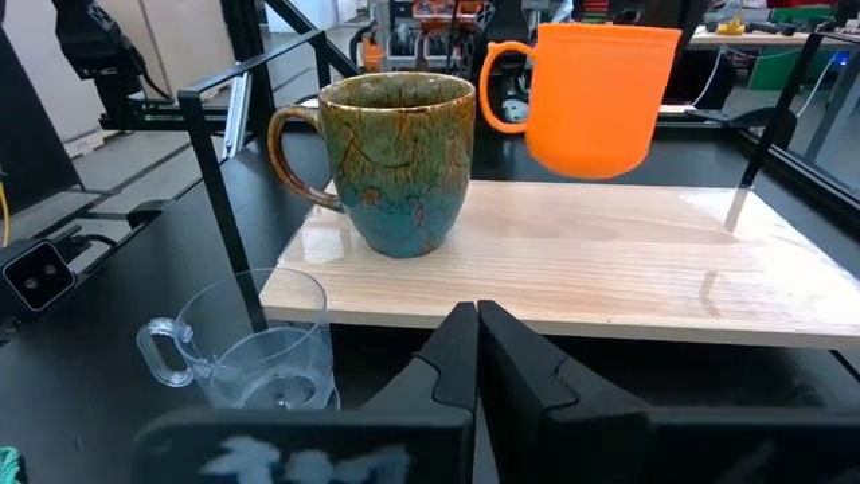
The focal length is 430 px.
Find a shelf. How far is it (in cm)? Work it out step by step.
Pixel: (565, 256)
Endpoints: (290, 243), (848, 272)
Size in pixels = √((848 − 290)² + (272 − 243)²) = 559 px
True size ≈ 40.2 cm
Depth = focal length × true size ÷ size in pixels = 430 × 40.2 ÷ 559 = 30.9 cm
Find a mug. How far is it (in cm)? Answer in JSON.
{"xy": [597, 97], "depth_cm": 27.0}
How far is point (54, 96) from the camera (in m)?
2.51
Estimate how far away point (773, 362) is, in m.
0.29
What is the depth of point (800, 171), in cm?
51.3
